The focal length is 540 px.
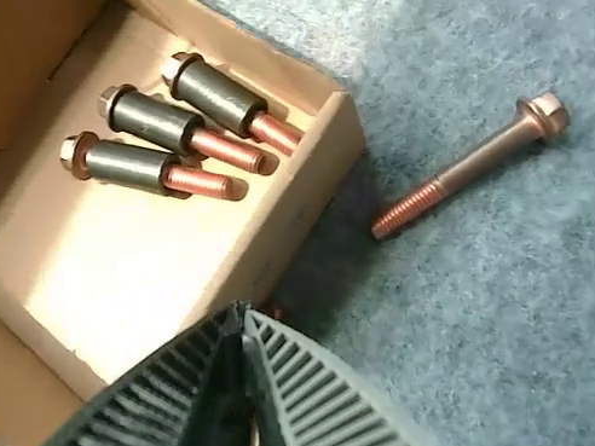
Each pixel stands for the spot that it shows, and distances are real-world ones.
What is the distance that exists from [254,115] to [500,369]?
127 millimetres

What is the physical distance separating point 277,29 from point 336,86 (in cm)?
8.0

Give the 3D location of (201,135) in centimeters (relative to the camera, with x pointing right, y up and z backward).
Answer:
(-3.8, 3.5, -21.7)

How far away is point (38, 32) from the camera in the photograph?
0.236m

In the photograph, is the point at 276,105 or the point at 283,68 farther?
the point at 276,105

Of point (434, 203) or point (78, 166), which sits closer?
point (434, 203)

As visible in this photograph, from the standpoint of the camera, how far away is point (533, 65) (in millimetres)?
203

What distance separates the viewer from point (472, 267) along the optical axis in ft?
0.641

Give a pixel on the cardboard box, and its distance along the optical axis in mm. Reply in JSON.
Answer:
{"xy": [305, 201], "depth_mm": 187}

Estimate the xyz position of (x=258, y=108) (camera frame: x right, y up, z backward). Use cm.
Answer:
(-1.5, 4.5, -21.2)

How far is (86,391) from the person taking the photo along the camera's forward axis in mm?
222

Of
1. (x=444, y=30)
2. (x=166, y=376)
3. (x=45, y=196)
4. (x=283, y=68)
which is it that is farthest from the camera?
(x=45, y=196)

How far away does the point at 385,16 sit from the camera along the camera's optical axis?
22.1 cm

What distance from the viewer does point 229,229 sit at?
0.219m

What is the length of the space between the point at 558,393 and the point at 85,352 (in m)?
0.180

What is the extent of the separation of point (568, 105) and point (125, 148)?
168 mm

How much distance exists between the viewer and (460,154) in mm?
204

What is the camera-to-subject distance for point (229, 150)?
21.4 centimetres
